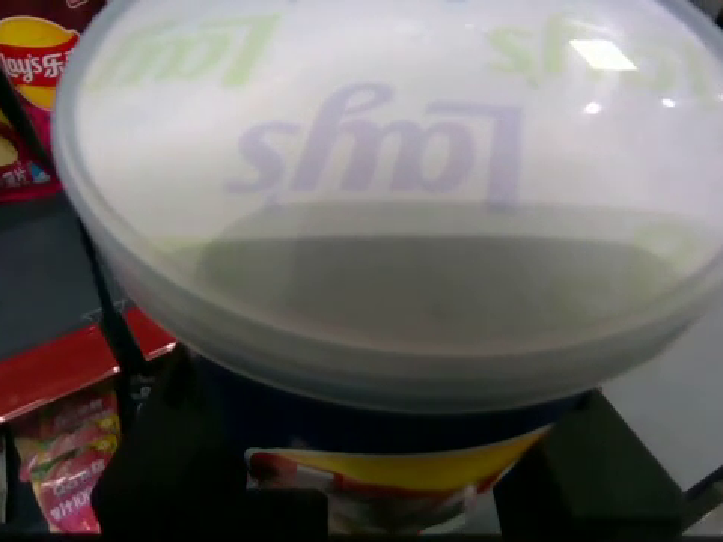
[INFO] point (143, 357) camera depth: 33 cm.
[INFO] true distance point (97, 464) to point (27, 252): 37 cm.
[INFO] distance camera to point (24, 154): 40 cm.
[INFO] distance point (128, 336) to point (3, 169): 20 cm.
[INFO] depth of point (97, 464): 61 cm.
[INFO] closest between point (128, 336) and point (3, 169): Point (128, 336).
